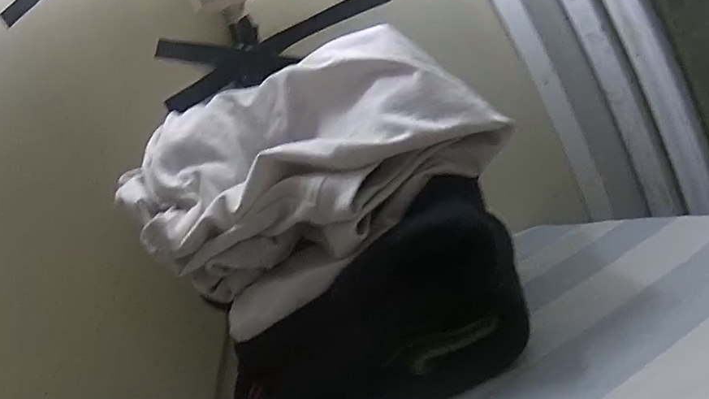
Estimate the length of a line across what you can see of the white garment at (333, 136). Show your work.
True size ≈ 19.3 cm
Opposite edges: (167, 263), (432, 62)
Size in pixels = sqrt((432 - 167)^2 + (263 - 62)^2) = 333 px
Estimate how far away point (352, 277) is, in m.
0.31
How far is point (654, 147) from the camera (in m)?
0.50
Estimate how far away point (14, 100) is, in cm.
46.2
